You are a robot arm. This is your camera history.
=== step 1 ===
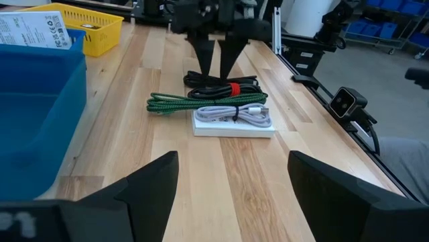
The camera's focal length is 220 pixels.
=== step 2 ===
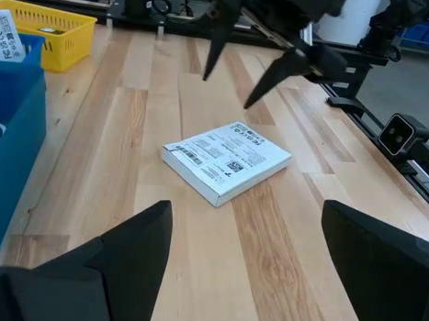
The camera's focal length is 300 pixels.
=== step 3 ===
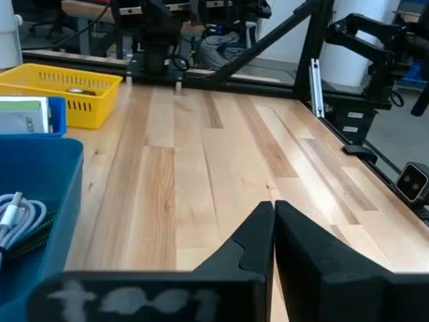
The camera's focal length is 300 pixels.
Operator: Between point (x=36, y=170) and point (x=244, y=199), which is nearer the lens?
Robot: point (x=36, y=170)
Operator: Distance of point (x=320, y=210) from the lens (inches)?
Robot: 15.6
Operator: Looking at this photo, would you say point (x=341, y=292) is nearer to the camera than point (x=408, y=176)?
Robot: Yes.
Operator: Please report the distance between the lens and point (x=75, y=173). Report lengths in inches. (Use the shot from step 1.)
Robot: 9.1
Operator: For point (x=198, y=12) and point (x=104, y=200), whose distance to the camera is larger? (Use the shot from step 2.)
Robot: point (x=198, y=12)
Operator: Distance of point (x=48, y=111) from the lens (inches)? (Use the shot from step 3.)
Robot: 15.5
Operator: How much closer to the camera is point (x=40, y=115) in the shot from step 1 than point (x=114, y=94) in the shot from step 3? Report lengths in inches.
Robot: 10.5
